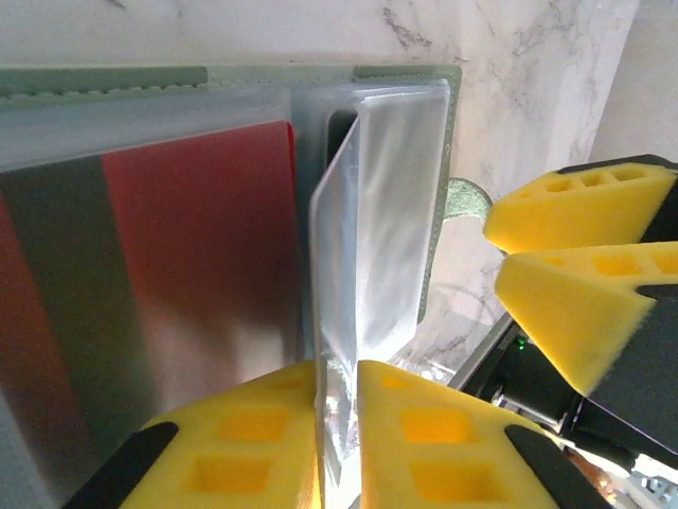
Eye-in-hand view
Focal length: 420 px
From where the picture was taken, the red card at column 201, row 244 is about 7 centimeters away.
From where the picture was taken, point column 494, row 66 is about 18 centimeters away.
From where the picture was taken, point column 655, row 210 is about 15 centimeters away.
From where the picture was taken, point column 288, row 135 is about 8 centimeters away.
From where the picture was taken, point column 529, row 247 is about 16 centimeters away.
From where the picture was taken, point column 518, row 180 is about 27 centimeters away.
